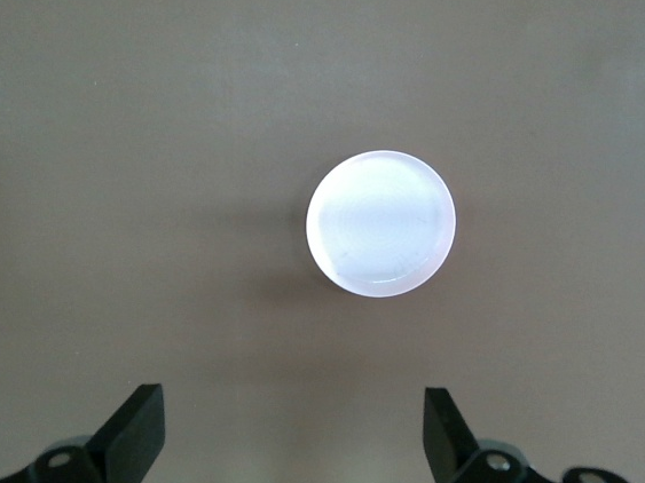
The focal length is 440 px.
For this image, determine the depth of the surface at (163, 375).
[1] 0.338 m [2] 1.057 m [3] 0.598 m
3
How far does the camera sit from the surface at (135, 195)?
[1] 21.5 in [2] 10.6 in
1
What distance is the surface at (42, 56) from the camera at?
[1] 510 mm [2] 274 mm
1
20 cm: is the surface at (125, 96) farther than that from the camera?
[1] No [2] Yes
2
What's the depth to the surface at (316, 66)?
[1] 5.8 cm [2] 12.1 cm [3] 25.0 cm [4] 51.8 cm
4
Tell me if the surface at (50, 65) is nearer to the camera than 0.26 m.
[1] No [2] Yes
1
